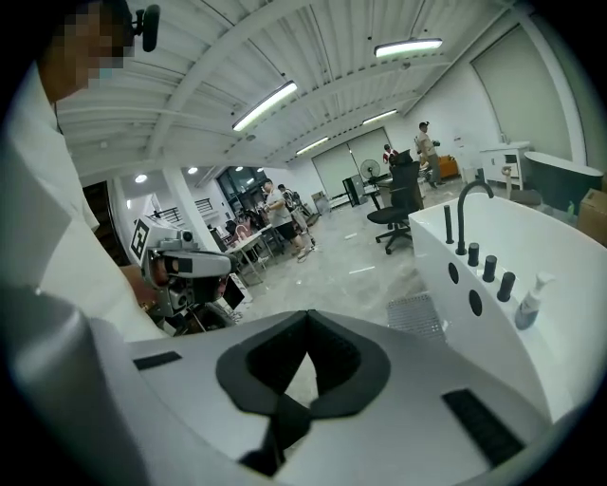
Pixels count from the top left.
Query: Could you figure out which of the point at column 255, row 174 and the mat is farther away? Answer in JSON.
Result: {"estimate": "point at column 255, row 174"}
